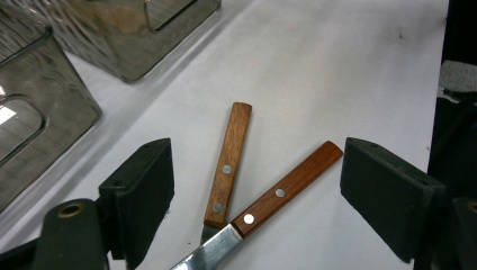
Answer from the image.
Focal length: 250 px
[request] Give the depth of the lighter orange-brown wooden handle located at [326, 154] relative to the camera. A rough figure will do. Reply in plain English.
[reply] It's about 18 cm away.
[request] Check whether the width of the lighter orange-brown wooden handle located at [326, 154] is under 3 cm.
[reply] yes
